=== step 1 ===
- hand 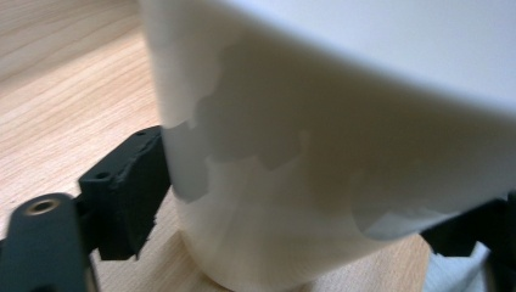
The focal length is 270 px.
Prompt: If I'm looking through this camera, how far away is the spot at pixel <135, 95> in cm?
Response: 14.9 centimetres

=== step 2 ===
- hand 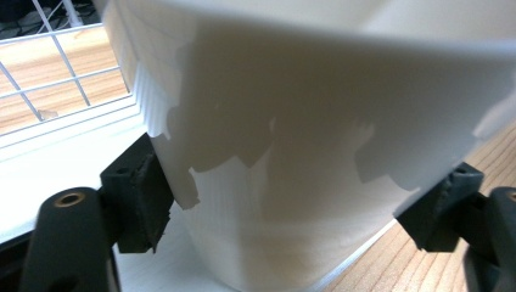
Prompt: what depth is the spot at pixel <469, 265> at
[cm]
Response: 7.2 centimetres

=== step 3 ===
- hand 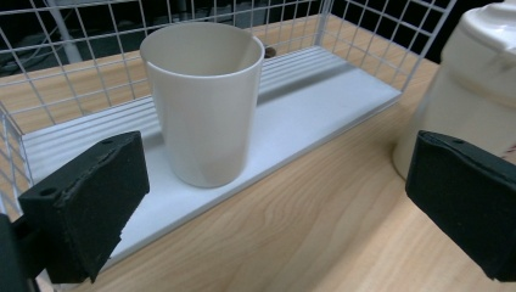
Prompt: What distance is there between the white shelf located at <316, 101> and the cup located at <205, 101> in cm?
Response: 19.3 centimetres

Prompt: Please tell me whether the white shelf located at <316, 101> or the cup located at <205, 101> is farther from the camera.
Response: The white shelf

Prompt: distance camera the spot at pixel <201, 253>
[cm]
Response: 18.8 centimetres

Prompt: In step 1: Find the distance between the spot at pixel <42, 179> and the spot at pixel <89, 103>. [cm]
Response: 4.6 centimetres

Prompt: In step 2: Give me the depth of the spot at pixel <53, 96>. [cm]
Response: 18.0 centimetres

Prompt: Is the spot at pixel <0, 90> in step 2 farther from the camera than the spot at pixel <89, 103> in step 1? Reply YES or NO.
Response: YES

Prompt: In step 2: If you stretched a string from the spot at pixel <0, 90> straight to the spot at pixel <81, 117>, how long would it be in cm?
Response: 6.5 centimetres

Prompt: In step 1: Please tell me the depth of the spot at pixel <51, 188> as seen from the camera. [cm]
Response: 10.9 centimetres

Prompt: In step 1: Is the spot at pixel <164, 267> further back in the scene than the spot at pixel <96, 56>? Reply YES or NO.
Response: NO

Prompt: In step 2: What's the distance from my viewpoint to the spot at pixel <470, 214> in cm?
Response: 7.4 centimetres

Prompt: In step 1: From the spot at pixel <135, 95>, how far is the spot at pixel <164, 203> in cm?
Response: 7.1 centimetres

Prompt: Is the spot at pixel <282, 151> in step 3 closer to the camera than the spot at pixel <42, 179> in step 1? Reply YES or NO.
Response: NO

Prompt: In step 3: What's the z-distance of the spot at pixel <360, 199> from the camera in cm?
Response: 23.5 centimetres

